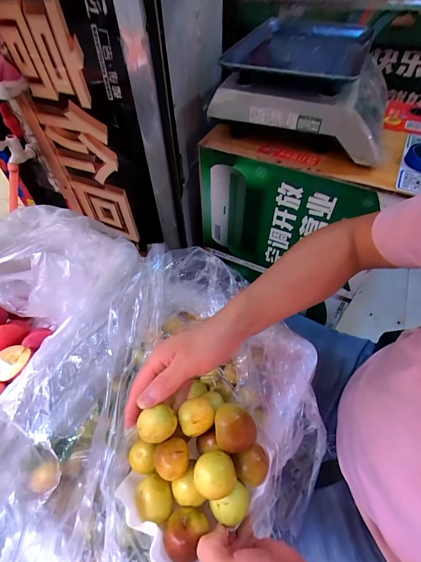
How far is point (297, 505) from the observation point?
424 millimetres

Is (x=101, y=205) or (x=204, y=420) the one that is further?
(x=101, y=205)

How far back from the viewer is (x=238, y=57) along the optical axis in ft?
1.81

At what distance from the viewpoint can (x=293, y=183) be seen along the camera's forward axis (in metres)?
0.58

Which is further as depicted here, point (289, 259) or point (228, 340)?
point (289, 259)

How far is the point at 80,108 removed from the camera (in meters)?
0.65

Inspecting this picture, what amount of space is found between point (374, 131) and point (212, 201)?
14.06 inches

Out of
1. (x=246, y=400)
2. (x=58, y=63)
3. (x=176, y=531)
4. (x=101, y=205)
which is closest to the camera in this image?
(x=176, y=531)

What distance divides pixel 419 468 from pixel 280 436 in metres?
0.14

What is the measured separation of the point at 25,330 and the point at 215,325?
13.34 inches

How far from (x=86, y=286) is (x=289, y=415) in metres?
0.32

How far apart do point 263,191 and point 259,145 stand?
94 millimetres

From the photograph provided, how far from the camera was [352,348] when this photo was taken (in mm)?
577

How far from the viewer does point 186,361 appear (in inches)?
11.42

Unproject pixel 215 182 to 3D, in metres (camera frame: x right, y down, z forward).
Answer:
(0.010, -0.228, 0.680)

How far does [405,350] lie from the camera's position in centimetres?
34.4

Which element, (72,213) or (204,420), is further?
(72,213)

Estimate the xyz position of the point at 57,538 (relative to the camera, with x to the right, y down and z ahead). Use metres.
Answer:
(-0.167, 0.279, 0.319)

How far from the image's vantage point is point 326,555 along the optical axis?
415 millimetres

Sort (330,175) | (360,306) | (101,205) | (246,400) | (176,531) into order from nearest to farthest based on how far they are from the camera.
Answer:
(176,531), (246,400), (330,175), (101,205), (360,306)

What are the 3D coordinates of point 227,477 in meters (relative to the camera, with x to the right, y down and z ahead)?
(0.016, 0.180, 0.269)

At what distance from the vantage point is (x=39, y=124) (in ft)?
2.40

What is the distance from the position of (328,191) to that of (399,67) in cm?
48.3
